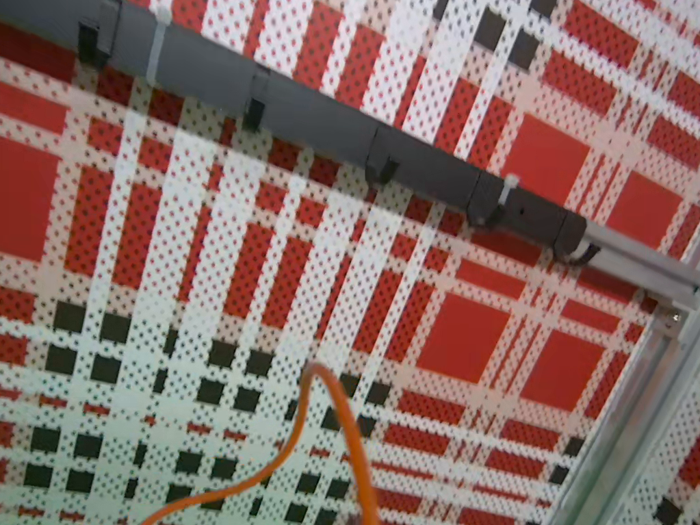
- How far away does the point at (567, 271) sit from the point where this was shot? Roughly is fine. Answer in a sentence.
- Relative to the camera, the point at (567, 271) sits at a depth of 41 centimeters.
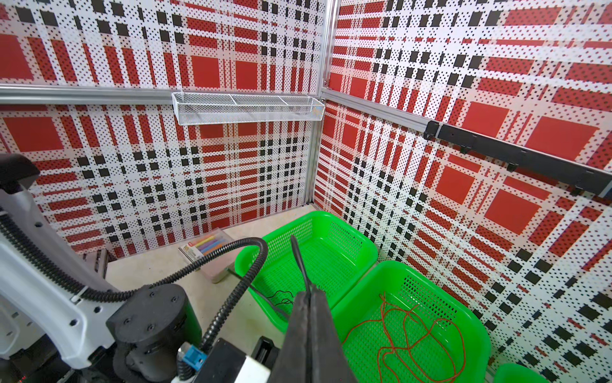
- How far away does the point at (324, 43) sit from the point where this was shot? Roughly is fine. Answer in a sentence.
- Relative to the camera, the point at (324, 43) sits at a depth of 74 centimeters.
